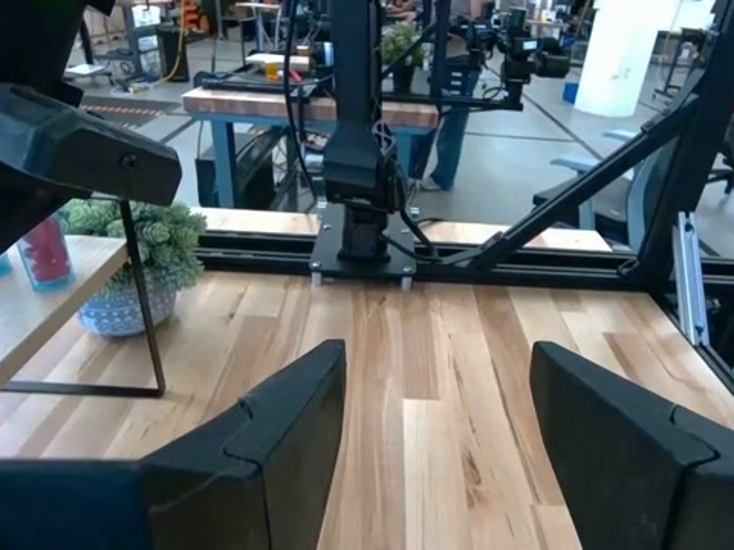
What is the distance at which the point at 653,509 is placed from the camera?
6.3 centimetres

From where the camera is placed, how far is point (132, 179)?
0.191 meters

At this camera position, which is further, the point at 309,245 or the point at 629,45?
the point at 629,45

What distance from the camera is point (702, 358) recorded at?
0.495 metres

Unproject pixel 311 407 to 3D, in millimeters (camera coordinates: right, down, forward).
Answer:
(-8, 20, 75)

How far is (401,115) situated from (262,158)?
84.3 centimetres

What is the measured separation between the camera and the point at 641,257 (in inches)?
23.05

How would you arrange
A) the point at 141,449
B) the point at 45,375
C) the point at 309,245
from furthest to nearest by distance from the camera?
1. the point at 309,245
2. the point at 45,375
3. the point at 141,449

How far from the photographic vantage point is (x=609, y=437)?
0.073 m

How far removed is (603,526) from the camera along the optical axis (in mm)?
75

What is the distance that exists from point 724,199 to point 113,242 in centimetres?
397.3

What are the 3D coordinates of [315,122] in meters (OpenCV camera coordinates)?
(-0.156, -0.472, 1.555)

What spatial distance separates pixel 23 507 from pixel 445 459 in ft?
1.230

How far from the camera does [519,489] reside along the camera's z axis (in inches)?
13.95

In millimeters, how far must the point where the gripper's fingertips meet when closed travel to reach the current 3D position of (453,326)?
432

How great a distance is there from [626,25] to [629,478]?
4.842 metres

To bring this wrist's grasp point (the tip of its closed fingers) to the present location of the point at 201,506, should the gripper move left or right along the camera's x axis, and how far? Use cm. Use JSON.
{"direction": "left", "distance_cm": 3.2}

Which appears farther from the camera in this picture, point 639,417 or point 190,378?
point 190,378

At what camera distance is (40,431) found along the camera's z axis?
1.299 ft

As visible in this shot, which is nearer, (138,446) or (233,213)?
(138,446)

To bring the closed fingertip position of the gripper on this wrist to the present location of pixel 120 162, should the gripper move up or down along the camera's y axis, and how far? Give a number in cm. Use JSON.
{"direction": "up", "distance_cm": 6.1}

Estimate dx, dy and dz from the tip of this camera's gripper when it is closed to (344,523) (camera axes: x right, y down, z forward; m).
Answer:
(-0.033, 0.147, 0.223)

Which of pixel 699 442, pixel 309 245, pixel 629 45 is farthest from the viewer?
pixel 629 45

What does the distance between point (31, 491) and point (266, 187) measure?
2.405 meters

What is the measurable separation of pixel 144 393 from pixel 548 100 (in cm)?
545.5

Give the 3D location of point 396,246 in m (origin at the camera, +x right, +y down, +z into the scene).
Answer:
(0.037, -0.034, 0.600)

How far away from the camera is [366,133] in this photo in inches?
20.42
